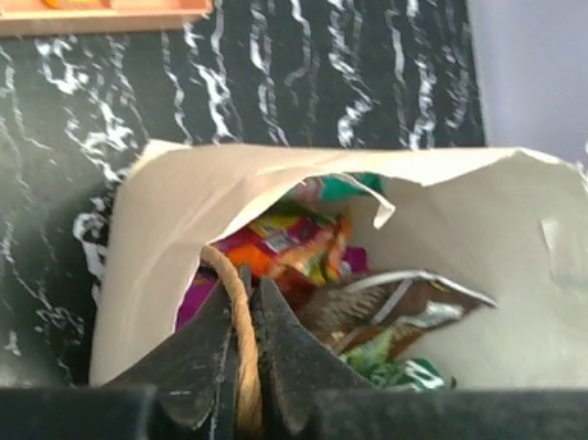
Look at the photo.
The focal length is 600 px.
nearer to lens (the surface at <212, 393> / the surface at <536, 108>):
surface at <212, 393>
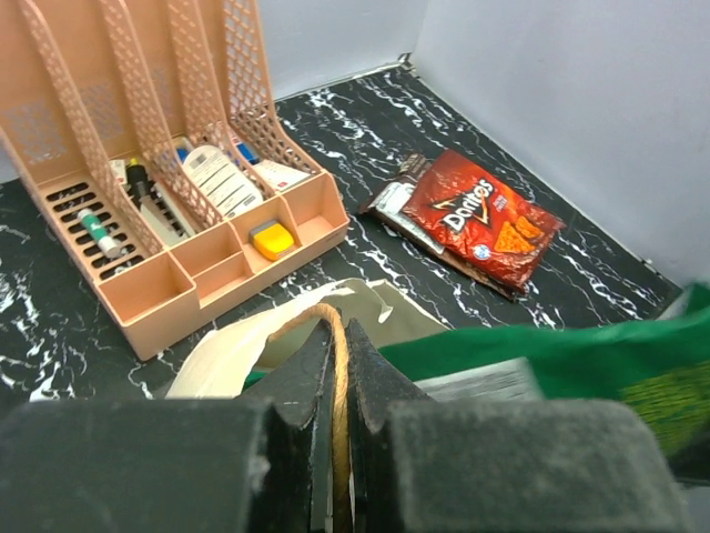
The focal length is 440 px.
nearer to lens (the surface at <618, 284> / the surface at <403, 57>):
surface at <618, 284>
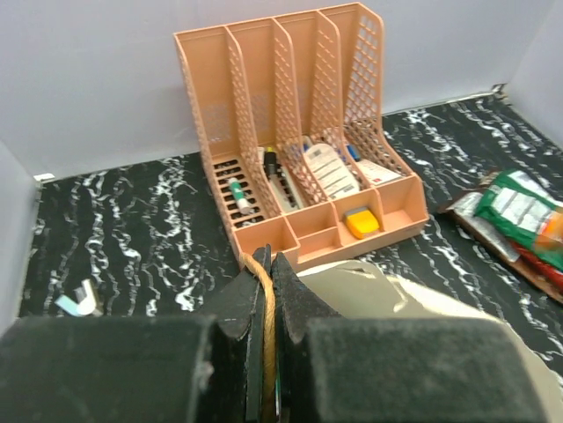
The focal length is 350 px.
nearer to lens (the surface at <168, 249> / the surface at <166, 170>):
surface at <168, 249>
